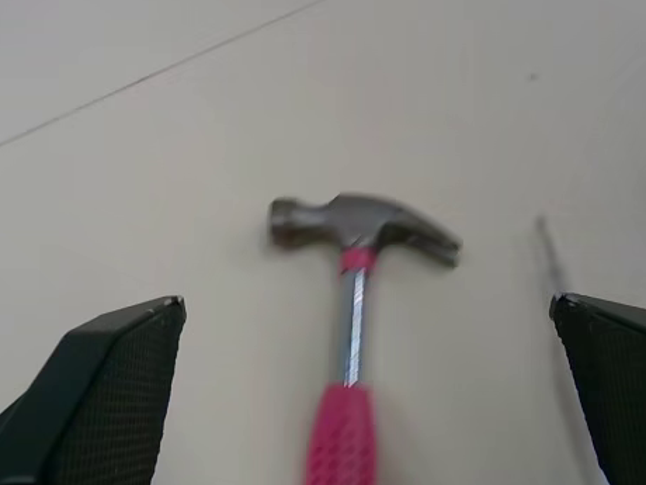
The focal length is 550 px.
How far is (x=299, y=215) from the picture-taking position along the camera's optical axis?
8.62 inches

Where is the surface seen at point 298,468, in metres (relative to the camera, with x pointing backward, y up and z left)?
(-0.171, -0.071, 0.008)

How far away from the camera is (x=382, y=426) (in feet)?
0.572

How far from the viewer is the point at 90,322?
79 millimetres

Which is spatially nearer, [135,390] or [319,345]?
[135,390]

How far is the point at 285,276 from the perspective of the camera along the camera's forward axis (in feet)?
0.711

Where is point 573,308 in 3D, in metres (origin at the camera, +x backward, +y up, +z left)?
(-0.095, -0.011, -0.043)

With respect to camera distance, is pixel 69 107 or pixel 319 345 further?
pixel 69 107

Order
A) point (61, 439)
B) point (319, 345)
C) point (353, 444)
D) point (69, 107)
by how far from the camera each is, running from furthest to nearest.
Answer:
1. point (69, 107)
2. point (319, 345)
3. point (353, 444)
4. point (61, 439)

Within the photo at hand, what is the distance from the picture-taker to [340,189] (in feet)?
0.785

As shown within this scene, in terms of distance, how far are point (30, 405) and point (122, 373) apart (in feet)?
0.042

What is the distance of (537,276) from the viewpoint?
0.657ft

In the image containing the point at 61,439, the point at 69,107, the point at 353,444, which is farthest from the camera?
the point at 69,107

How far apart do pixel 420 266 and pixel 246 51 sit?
0.590ft

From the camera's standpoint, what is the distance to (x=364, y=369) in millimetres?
187

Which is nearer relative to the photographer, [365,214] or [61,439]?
[61,439]

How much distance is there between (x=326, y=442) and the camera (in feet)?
0.549

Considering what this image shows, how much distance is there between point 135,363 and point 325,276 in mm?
139

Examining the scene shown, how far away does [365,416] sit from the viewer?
0.168 m

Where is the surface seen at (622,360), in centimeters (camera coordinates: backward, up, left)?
(-7.8, -1.7, -4.3)

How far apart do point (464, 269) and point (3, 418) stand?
170 mm

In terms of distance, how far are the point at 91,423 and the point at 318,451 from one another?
11.5 centimetres
